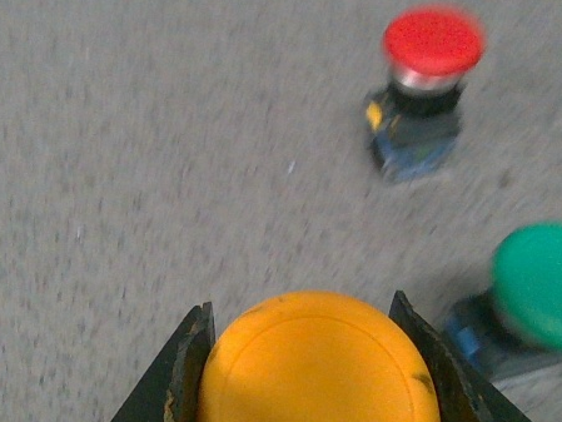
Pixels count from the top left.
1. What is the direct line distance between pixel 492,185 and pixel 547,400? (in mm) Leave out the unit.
99
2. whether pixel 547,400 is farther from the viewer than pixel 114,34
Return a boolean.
false
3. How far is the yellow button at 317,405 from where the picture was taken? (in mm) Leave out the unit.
77
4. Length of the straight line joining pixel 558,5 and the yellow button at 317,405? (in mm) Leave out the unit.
331
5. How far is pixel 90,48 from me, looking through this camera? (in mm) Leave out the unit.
324
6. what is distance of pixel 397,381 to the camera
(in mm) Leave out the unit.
78
